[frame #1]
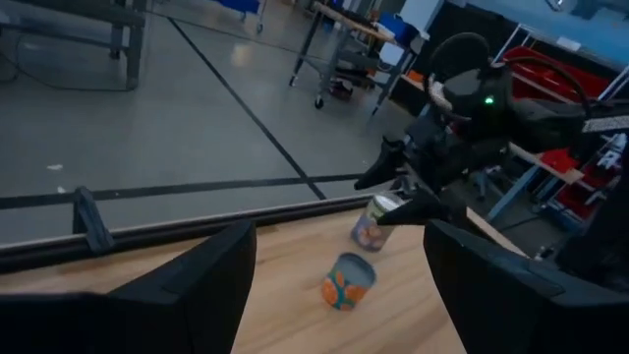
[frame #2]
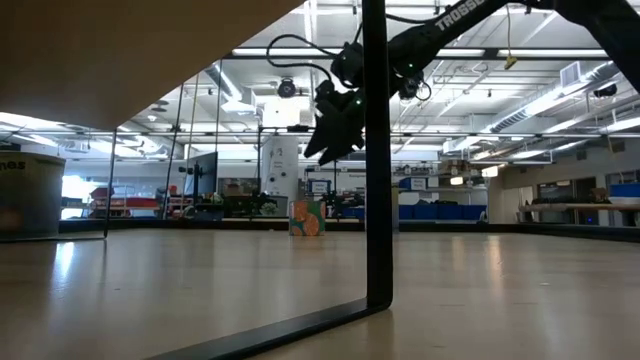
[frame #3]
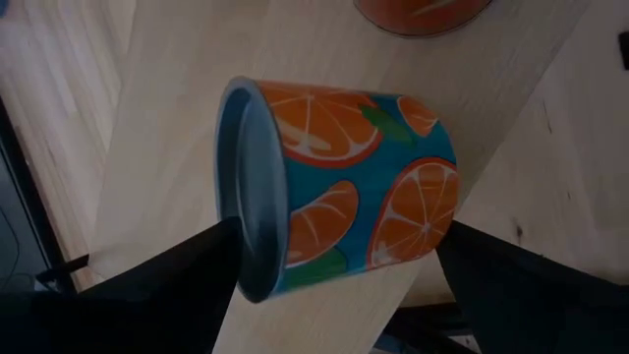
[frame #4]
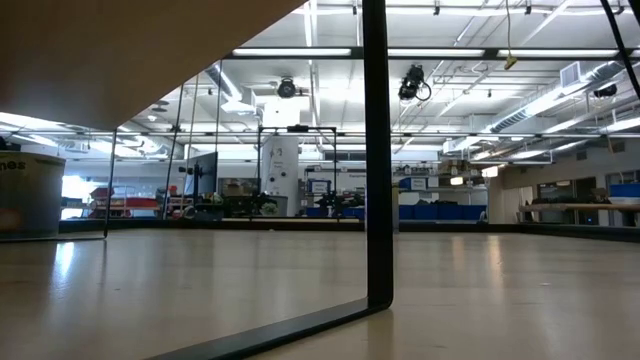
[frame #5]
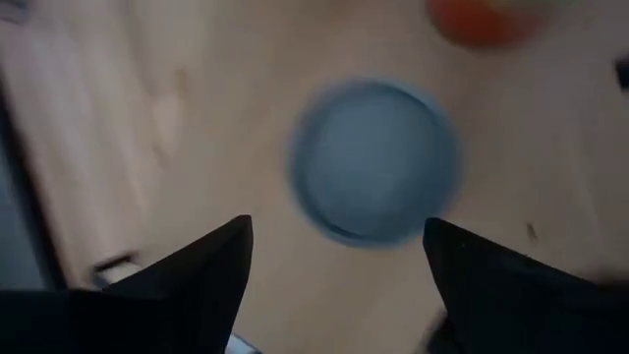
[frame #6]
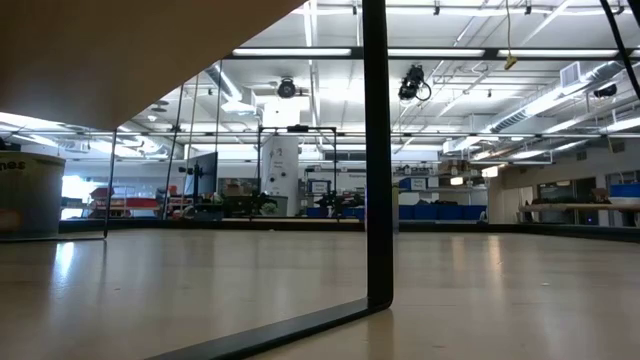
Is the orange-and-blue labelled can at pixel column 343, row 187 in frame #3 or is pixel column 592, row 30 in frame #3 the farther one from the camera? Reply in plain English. My answer is pixel column 592, row 30 in frame #3.
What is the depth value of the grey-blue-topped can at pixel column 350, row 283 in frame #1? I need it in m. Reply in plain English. Looks like 0.44 m.
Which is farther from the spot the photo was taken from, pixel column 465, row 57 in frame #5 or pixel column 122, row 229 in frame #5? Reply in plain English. I'd go with pixel column 122, row 229 in frame #5.
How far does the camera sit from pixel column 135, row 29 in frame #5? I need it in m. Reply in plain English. Roughly 0.39 m from the viewpoint.
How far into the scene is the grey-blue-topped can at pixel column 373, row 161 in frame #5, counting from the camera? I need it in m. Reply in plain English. Around 0.18 m.
